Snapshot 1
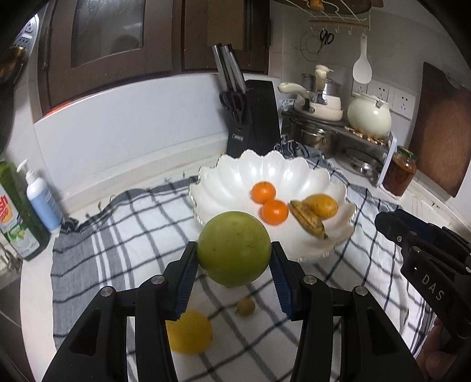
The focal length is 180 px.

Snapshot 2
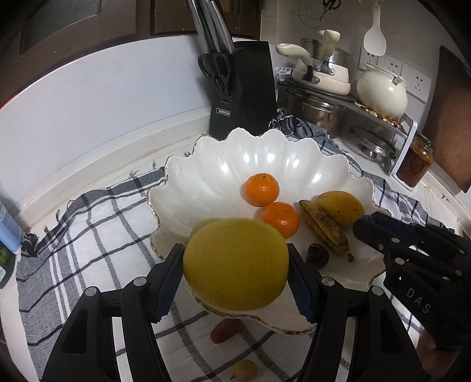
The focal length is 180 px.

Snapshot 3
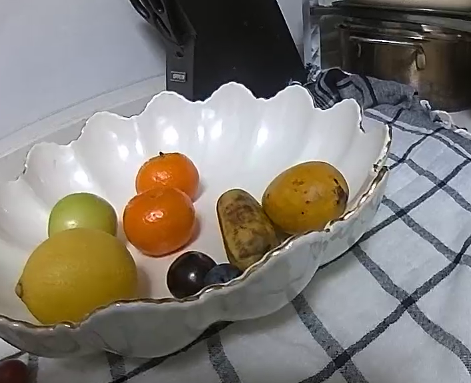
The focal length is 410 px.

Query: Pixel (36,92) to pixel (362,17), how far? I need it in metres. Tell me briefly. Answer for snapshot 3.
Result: Around 0.408 meters, point to point.
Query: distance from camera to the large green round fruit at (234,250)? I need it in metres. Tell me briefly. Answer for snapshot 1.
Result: The camera is 0.093 meters from the large green round fruit at (234,250).
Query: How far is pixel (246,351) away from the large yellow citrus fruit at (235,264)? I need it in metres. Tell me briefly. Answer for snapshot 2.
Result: ~0.128 meters
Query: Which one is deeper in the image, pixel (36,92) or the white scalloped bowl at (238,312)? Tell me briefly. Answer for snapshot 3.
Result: Farther: pixel (36,92)
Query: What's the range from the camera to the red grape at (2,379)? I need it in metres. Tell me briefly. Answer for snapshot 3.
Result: It's about 0.183 meters away.
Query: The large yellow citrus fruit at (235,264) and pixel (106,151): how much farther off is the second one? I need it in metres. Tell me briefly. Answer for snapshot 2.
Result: Around 0.211 meters deeper.
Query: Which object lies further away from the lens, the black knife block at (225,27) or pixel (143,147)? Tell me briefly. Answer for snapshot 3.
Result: Probably the black knife block at (225,27).
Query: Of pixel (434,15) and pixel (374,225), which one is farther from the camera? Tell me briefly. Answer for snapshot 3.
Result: Pixel (434,15) is farther.
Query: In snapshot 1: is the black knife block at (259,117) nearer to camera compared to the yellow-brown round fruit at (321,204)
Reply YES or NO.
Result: NO
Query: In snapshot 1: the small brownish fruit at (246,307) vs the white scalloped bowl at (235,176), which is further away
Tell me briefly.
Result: the white scalloped bowl
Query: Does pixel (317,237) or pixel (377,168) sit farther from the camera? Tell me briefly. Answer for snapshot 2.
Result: The farther one is pixel (377,168).
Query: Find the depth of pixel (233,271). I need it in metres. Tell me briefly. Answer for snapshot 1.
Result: 0.094 meters or so.
